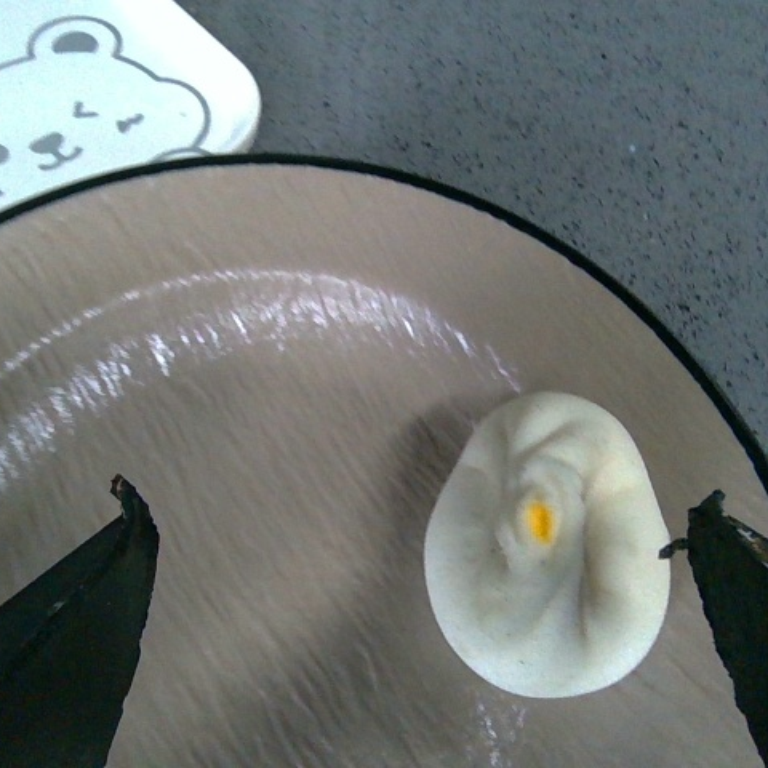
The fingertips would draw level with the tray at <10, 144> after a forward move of six inches.
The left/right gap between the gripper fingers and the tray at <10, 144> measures five inches to the left.
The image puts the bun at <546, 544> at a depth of five inches.
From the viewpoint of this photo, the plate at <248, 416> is six inches away.
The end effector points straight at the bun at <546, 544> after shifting one inch to the right and one inch down.
